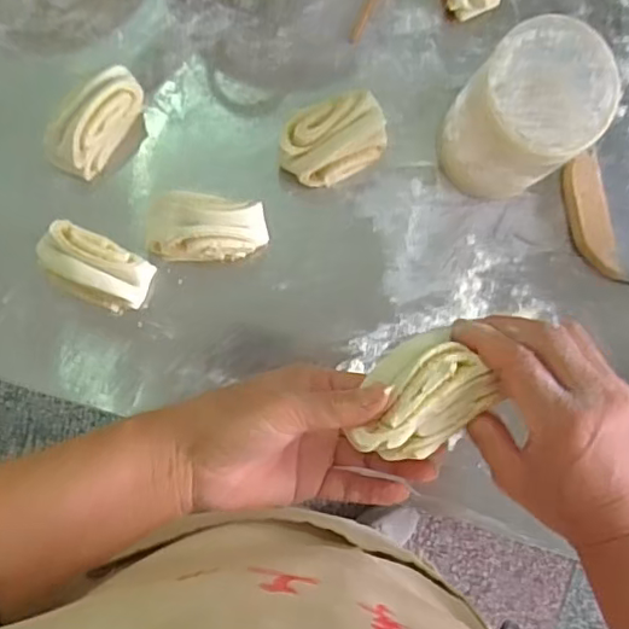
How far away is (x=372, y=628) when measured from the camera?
243 millimetres

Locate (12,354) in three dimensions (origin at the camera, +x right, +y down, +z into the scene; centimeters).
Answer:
(-25.3, 3.5, 56.5)

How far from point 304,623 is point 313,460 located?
0.184m

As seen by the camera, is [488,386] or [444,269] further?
[444,269]

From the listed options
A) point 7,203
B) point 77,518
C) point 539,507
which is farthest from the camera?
point 7,203

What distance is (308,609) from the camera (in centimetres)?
23.9

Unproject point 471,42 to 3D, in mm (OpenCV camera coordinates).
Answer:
(136, -230, 644)

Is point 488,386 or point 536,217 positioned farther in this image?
point 536,217

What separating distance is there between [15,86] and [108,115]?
0.102 metres

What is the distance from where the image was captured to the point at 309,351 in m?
0.595

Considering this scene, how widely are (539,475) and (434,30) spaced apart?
425 mm

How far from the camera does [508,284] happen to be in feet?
2.050

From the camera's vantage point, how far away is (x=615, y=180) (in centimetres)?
63.7

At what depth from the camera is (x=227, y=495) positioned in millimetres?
377

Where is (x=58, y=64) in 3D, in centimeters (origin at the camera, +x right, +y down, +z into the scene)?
(-21.3, -20.1, 59.8)

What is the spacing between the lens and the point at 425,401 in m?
0.367

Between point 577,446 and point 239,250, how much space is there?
1.038 feet

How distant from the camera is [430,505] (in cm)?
61.3

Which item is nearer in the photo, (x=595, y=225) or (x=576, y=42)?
(x=576, y=42)

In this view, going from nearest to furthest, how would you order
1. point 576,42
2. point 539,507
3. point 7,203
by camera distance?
point 539,507 → point 576,42 → point 7,203

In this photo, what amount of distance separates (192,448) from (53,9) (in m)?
0.424

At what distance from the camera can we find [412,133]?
62.8cm

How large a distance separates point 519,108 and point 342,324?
0.213 meters
